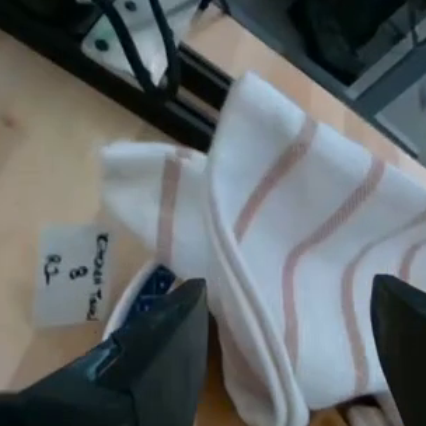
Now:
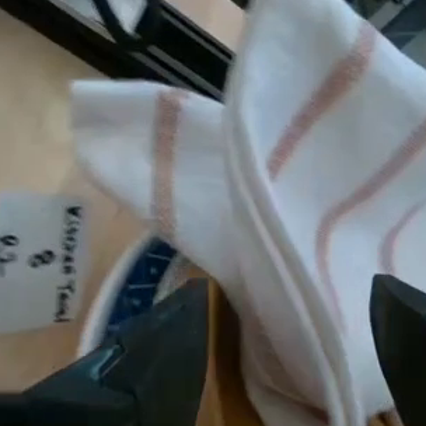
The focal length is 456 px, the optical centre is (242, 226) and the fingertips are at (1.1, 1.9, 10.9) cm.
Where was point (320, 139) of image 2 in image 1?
[280, 197]
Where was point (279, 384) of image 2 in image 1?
[246, 380]
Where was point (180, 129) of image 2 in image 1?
[181, 181]
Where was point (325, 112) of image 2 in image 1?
[280, 181]
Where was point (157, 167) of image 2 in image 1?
[163, 210]
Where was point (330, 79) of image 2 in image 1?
[282, 157]
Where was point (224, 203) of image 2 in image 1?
[210, 241]
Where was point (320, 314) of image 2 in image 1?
[268, 332]
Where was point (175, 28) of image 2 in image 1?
[200, 74]
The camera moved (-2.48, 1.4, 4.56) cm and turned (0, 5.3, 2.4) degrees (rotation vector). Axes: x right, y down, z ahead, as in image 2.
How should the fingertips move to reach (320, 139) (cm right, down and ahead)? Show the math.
Match in image 1: (280, 197)
Lens distortion: small
Without the rotation = (280, 197) rotated by (0, -5.3, -2.4) degrees = (237, 196)
Disparity in x = 237 - 320 = -83 px
Pixels from centre = 237 - 242 = -5 px
Depth = (focal length * move right - pixels from centre * move ahead) / disparity = (456 * (-2.48) - (-5) * 4.56) / (-83) = (-1130.88 - (-22.8)) / (-83) = -1108.08 / (-83) = 13.4 cm
Right of the camera = (x - centre x) * depth / focal length = (320 - 242) * 13.4 / 456 = 2.3 cm
Down from the camera = (y - centre y) * depth / focal length = (139 - 226) * 13.4 / 456 = -2.6 cm
Offset = (right, down, depth) - fingertips = (2.3, -2.6, 13.4) - (1.1, 1.9, 10.9) = (1.2, -4.5, 2.5) cm
Would the fingertips close on that exact spot? no
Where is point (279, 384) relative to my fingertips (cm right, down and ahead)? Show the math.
Match in image 1: (246, 380)
Lens distortion: small
Without the rotation = (246, 380) rotated by (0, -5.3, -2.4) degrees = (210, 381)
Disparity in x = 210 - 279 = -69 px
Pixels from centre = 210 - 242 = -32 px
Depth = (focal length * move right - pixels from centre * move ahead) / disparity = (456 * (-2.48) - (-32) * 4.56) / (-69) = (-1130.88 - (-145.92)) / (-69) = -984.96 / (-69) = 14.3 cm
Right of the camera = (x - centre x) * depth / focal length = (279 - 242) * 14.3 / 456 = 1.2 cm
Down from the camera = (y - centre y) * depth / focal length = (384 - 226) * 14.3 / 456 = 5.0 cm
Offset = (right, down, depth) - fingertips = (1.2, 5.0, 14.3) - (1.1, 1.9, 10.9) = (0.1, 3.1, 3.4) cm
Would the fingertips close on that exact spot? no
